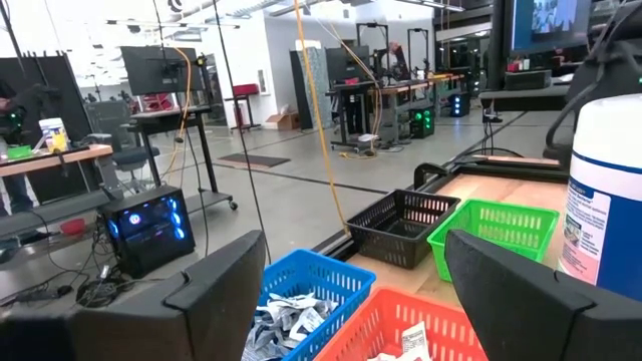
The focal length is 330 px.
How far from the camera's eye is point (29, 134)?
203.6 centimetres

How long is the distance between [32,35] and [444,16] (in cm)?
483.2

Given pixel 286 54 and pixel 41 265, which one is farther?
pixel 286 54

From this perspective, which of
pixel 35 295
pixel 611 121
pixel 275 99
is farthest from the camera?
pixel 275 99

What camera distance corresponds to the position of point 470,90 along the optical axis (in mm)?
4663

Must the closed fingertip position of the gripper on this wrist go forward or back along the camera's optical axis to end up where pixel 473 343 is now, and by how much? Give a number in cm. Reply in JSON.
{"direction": "forward", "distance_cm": 13.8}

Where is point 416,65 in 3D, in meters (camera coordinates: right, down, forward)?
(1.241, -1.578, 4.315)

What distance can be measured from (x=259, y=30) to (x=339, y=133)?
2.082 metres

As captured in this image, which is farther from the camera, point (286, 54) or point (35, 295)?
point (286, 54)

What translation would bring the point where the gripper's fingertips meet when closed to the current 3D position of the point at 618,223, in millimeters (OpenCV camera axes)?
(167, 4, 83)

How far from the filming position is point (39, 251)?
2089 millimetres

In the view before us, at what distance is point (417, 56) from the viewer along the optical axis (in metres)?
4.383

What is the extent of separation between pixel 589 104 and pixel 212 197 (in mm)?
2629

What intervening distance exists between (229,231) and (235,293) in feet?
7.519

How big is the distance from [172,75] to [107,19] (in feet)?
9.085

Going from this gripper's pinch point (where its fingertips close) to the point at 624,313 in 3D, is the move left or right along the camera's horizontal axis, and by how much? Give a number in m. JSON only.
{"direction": "right", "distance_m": 0.041}

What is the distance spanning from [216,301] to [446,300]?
0.337 meters

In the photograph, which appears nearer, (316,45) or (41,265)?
(41,265)

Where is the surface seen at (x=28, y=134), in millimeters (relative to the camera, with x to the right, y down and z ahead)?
(-1857, -309, 2021)

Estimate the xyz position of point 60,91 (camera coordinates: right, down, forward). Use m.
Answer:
(-2.210, -0.776, 2.698)

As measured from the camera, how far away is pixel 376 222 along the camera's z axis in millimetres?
499

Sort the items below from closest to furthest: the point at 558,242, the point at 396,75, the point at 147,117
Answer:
the point at 558,242 → the point at 147,117 → the point at 396,75

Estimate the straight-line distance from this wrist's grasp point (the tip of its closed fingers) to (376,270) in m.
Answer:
0.327

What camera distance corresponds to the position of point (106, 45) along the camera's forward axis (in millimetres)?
3899

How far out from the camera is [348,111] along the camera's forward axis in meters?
4.063

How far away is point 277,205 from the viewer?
2.616 m

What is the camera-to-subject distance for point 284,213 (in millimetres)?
2470
